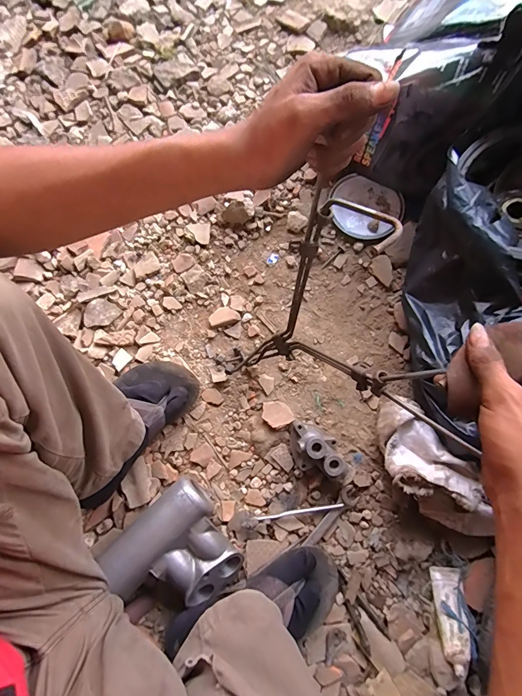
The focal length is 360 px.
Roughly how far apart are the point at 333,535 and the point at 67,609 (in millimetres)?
384

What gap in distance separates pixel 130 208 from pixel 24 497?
0.250 metres

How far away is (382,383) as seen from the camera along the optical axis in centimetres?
39.7

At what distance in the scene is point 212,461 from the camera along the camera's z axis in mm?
605

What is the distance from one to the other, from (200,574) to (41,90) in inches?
37.37

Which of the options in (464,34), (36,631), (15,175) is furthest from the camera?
(464,34)

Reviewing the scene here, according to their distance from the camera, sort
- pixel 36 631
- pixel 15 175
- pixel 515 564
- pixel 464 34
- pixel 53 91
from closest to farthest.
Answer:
pixel 515 564 < pixel 15 175 < pixel 36 631 < pixel 464 34 < pixel 53 91

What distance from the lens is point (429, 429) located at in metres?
0.569

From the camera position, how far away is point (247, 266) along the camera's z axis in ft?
2.200

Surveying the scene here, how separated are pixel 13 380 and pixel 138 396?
13.58 inches

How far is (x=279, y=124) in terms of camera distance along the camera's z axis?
240 millimetres

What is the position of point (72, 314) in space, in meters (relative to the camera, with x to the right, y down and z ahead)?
(-0.336, -0.060, 0.639)

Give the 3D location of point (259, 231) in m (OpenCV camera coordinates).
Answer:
(-0.002, -0.224, 0.690)

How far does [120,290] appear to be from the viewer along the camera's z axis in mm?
657

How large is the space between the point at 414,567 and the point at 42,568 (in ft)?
1.723

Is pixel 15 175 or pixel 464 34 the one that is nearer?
pixel 15 175

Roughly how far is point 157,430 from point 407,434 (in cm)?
40.2

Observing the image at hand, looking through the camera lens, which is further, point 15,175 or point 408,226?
point 408,226

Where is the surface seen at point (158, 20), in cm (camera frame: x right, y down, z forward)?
(-22.4, -71.7, 78.6)

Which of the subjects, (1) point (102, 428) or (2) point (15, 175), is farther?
(1) point (102, 428)

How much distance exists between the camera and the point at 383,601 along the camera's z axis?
1.845ft

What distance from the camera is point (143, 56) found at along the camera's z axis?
75.1 centimetres

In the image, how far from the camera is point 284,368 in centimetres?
63.7
